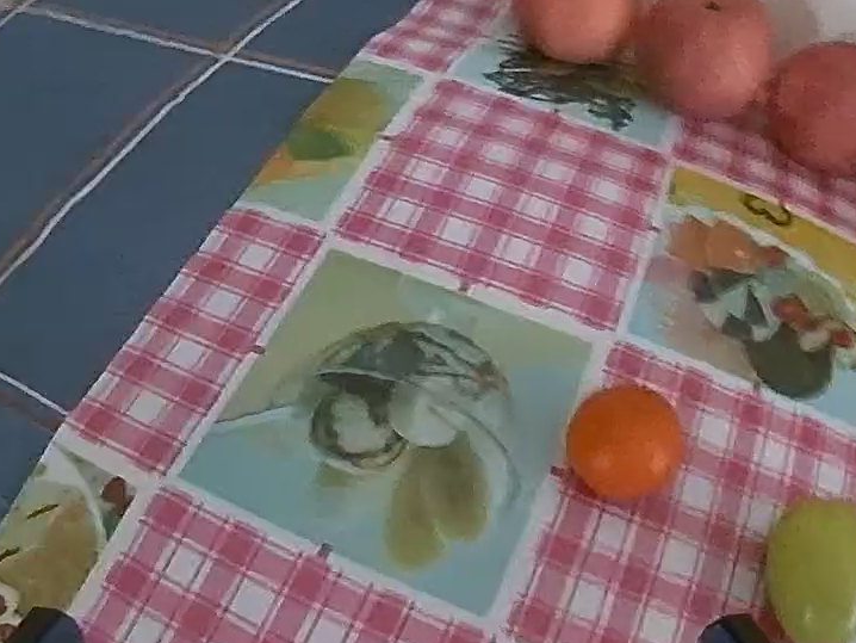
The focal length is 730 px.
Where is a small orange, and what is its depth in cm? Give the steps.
Pixel: (625, 434)
Edges: (597, 390), (648, 492)
Span in pixels = sqrt((648 - 597)^2 + (492 - 390)^2) = 114 px
Physical span ≈ 3.7 cm
Distance = focal length * physical span / span in pixels = 730 * 3.7 / 114 = 23.7 cm
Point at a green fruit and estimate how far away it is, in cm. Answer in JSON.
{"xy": [818, 569], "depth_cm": 19.2}
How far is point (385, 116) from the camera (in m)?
0.334
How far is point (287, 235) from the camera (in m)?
0.299
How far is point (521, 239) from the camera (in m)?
0.295
